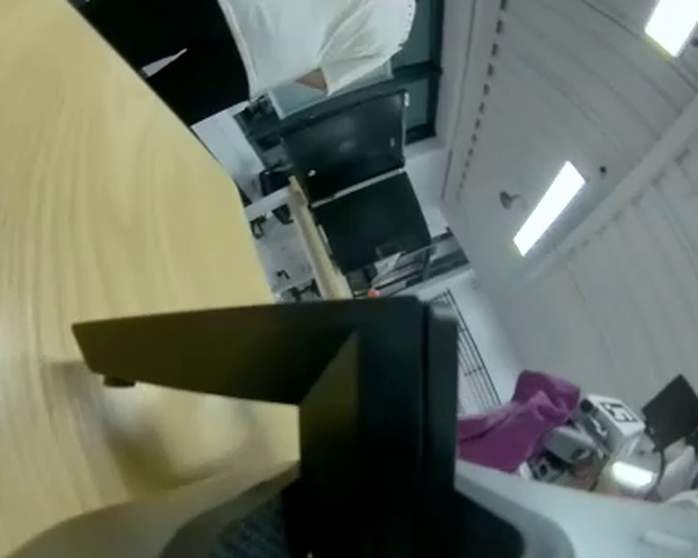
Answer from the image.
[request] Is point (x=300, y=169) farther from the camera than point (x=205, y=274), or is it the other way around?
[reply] Point (x=300, y=169).
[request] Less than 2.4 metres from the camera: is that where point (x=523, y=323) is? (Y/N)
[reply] N.
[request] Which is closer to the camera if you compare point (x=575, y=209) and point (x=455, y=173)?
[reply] Point (x=575, y=209).
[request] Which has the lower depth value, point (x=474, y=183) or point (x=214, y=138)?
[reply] Point (x=214, y=138).
